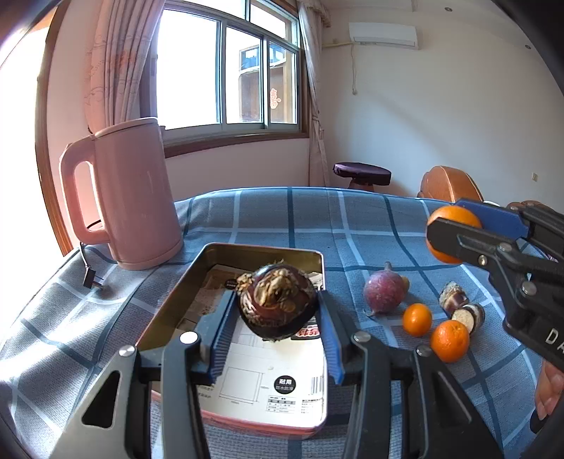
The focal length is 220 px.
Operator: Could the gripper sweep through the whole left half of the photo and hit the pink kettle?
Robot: yes
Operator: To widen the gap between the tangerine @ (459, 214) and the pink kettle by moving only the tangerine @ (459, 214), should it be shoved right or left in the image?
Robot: right
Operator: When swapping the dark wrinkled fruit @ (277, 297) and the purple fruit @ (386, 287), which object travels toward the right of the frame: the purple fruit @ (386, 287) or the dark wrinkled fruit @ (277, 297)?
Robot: the dark wrinkled fruit
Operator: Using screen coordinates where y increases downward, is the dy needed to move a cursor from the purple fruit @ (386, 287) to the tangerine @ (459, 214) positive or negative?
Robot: negative
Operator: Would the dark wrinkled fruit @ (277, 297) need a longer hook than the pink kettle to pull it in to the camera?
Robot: no
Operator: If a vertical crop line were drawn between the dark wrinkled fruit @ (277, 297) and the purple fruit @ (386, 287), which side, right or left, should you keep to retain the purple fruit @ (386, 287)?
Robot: right
